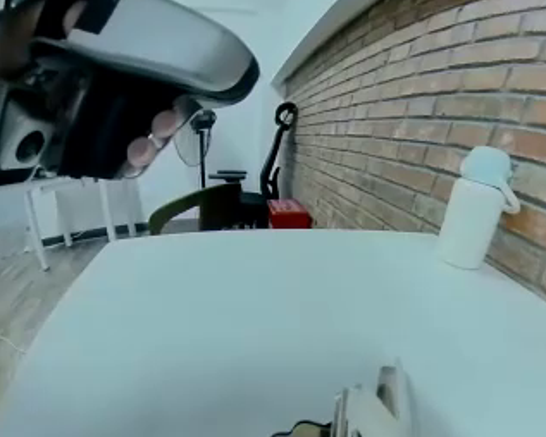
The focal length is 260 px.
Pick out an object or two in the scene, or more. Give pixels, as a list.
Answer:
- metal clip [367, 422]

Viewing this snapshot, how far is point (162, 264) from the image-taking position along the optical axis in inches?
12.90

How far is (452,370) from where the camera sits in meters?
0.135

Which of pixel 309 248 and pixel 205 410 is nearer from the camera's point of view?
pixel 205 410

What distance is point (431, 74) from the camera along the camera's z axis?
0.553 metres

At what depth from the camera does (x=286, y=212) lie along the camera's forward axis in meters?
1.534

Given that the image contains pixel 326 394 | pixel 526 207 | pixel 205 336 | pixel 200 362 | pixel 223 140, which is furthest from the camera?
pixel 223 140

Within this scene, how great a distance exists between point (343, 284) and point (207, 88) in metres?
0.221

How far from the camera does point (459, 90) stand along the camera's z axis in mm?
460

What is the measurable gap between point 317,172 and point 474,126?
3.352 feet

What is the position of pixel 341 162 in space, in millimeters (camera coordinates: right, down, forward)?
(266, -236, 1086)

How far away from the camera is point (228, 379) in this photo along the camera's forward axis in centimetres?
15.6

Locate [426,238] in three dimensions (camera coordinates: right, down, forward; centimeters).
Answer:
(28.6, 2.5, 44.7)

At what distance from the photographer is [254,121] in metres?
2.612

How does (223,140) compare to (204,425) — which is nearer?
(204,425)

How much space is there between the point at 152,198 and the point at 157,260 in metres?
2.601

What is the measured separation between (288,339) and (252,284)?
94mm

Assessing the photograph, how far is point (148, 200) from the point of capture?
272.2 cm
